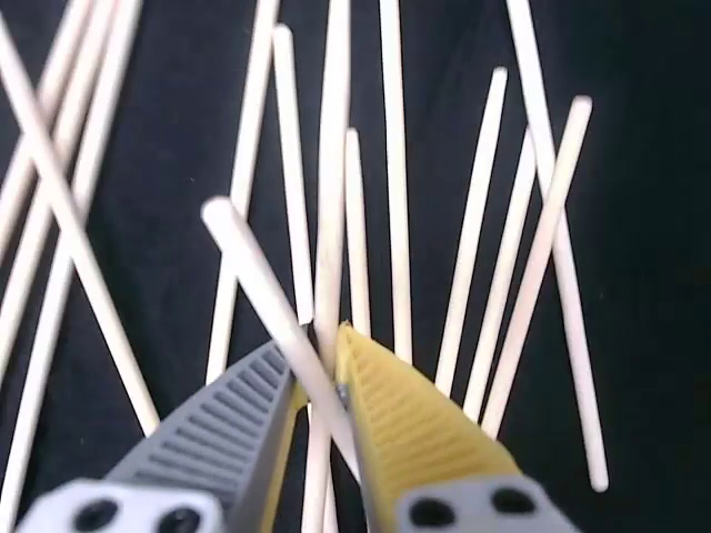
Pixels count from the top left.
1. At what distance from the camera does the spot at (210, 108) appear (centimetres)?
around 15.2 centimeters
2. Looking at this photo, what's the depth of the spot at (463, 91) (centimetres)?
around 15.2 centimeters
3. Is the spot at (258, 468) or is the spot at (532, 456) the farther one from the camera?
the spot at (532, 456)
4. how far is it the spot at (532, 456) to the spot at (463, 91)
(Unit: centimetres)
around 12.3 centimeters
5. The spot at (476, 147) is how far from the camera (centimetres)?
around 15.5 centimeters
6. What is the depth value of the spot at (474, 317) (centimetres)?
around 16.5 centimeters
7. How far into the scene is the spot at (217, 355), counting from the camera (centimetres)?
around 16.5 centimeters
